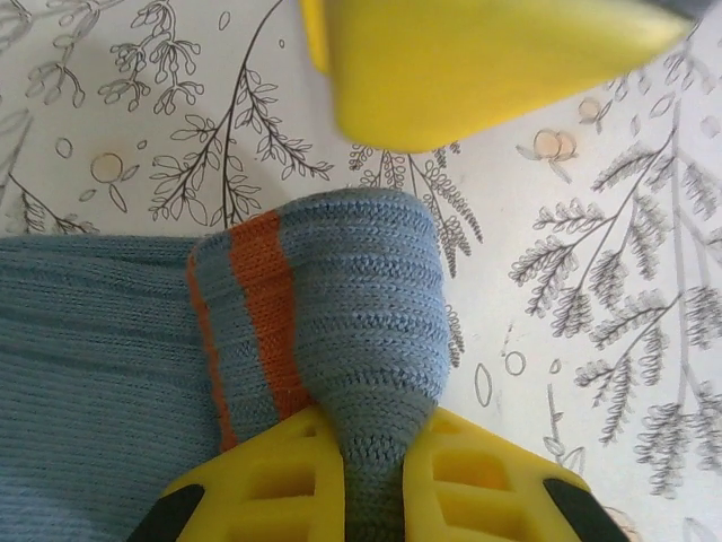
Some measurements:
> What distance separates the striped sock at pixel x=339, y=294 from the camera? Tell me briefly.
Maybe 8.1cm.
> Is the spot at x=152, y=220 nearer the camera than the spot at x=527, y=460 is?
no
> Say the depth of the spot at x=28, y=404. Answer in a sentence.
I'd estimate 10.2cm.
